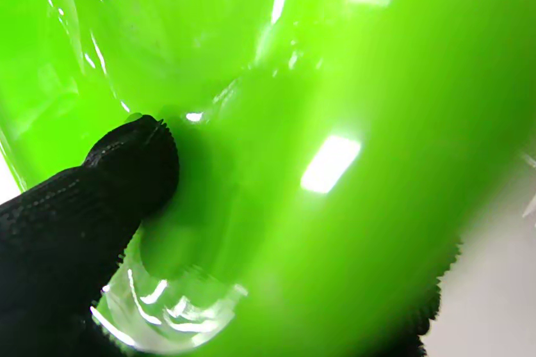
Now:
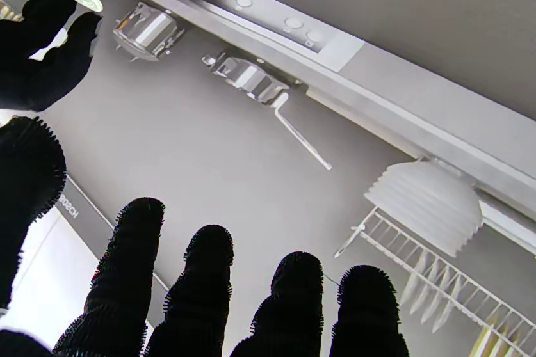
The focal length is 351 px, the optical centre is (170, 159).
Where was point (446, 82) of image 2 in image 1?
out of view
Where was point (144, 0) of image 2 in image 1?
out of view
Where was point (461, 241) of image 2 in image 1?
out of view
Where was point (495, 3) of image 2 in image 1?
out of view
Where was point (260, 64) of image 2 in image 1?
out of view
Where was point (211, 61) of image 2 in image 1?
out of view
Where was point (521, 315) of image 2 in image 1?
out of view
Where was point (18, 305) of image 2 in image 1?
hidden
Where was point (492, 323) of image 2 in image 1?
out of view
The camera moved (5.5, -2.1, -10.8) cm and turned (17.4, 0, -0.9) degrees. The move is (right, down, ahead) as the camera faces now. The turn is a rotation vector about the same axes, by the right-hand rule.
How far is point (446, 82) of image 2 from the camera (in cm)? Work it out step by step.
In image 1: out of view, so can't triangulate
Depth by eye ≈ 42.7 cm
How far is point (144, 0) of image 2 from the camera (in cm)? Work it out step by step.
In image 1: out of view, so can't triangulate
Depth by eye ≈ 68.2 cm
